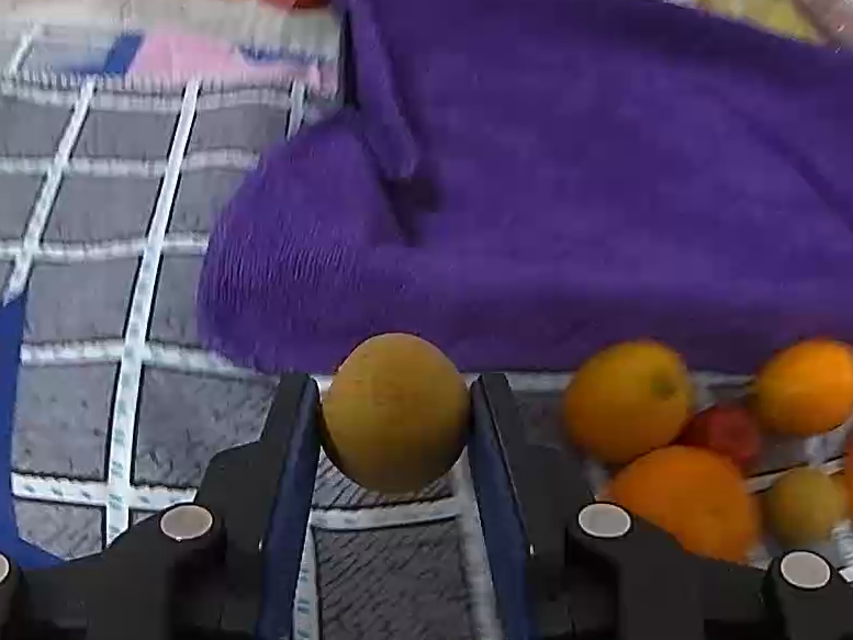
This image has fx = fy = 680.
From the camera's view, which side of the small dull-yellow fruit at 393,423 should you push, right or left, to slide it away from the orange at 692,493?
right
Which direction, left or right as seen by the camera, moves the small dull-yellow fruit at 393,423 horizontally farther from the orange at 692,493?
left
